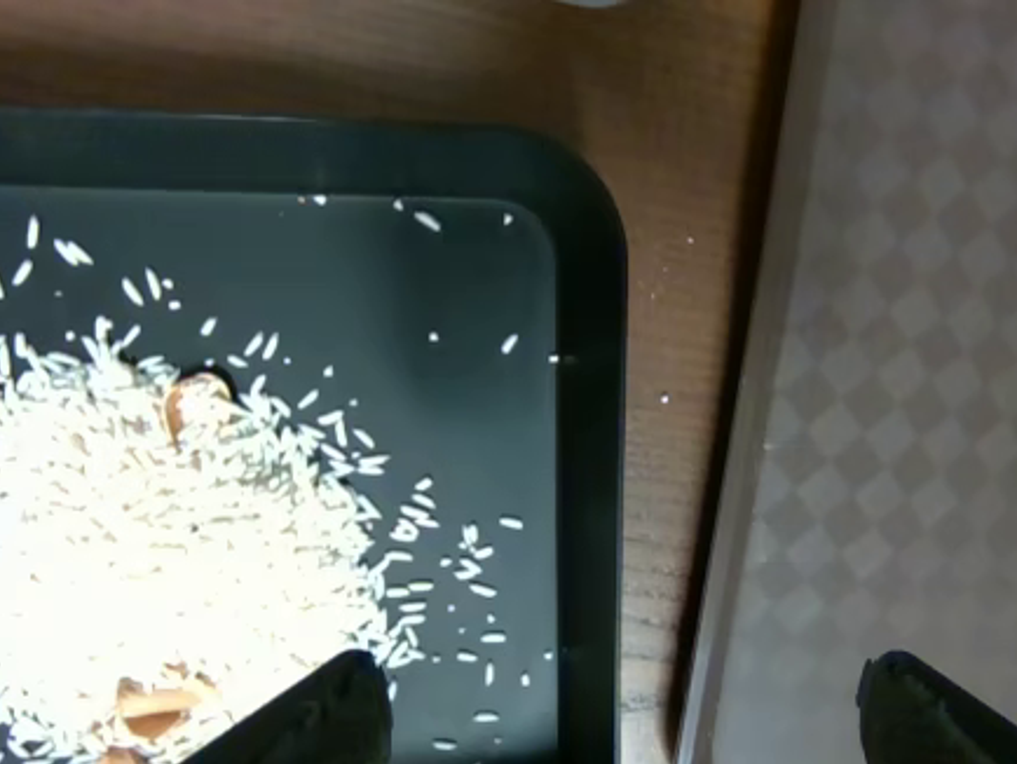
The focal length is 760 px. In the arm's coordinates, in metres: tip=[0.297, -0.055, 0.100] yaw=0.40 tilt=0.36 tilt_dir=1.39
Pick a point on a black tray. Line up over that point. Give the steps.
Black tray: pixel (176, 191)
Going straight down, the gripper lands at: (535, 491)
Gap right in the image ≈ -0.080 m
Gap up in the image ≈ 0.072 m
Image right, in the arm's axes = (cos(yaw), sin(yaw)) = (cos(0.40), sin(0.40)) = (0.921, 0.389)
Image up, in the arm's axes = (-sin(yaw), cos(yaw)) = (-0.389, 0.921)
Move = gap right × image right + gap up × image up = -0.080 × (0.921, 0.389) + 0.072 × (-0.389, 0.921) = (-0.102, 0.035) m
Target = tip + move = (0.297, -0.055) + (-0.102, 0.035) = (0.195, -0.020) m
Distance to move = √((-0.102)² + 0.035²) = 0.108 m
Lined up before the move (within 0.02 m)? 0.108 ≥ 0.02, so no
